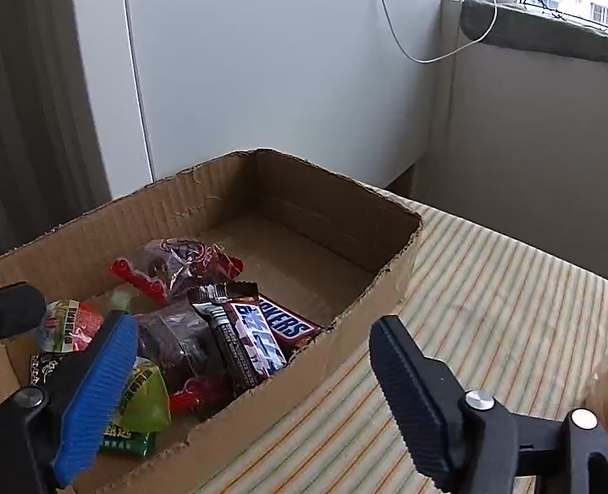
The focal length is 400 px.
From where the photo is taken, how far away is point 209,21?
0.259 m

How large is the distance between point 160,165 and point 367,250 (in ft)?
0.542

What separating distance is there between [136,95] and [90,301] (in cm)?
14.8

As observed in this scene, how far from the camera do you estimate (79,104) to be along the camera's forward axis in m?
0.215

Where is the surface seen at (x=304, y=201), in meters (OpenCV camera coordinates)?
(0.000, -0.035, 0.309)

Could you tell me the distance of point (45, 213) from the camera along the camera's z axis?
33.4 centimetres

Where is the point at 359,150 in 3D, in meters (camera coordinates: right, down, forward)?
(0.078, -0.132, 0.537)

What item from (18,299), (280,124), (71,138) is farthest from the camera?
(280,124)

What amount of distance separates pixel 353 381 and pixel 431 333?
2.57 inches

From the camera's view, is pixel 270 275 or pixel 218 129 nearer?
pixel 270 275

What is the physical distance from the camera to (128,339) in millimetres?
104

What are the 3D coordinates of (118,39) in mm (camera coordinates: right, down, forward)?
(-112, -128, 202)

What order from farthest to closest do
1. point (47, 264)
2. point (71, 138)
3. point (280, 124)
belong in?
1. point (280, 124)
2. point (71, 138)
3. point (47, 264)

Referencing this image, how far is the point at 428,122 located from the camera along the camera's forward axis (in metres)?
0.723

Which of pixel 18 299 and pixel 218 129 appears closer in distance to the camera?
pixel 18 299

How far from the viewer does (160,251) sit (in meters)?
0.257

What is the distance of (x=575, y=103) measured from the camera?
1.757 ft

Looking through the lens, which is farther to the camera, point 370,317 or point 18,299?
point 370,317

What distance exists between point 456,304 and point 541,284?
0.269 feet

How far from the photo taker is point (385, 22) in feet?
1.533

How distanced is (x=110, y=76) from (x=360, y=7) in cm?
32.9

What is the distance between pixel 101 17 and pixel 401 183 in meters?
0.701

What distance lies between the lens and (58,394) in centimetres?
7.1
